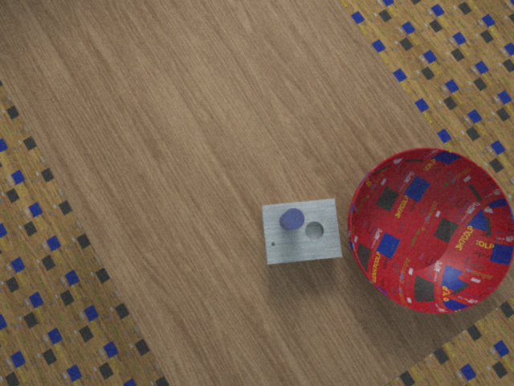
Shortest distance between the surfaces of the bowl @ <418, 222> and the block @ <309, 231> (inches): 0.4 in
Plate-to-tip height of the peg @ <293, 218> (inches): 2.7 in
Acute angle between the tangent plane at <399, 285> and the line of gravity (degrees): 50°
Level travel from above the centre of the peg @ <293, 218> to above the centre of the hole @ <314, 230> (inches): 1.5 in
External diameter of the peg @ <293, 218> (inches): 1.0 in
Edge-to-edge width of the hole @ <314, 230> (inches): 1.0 in
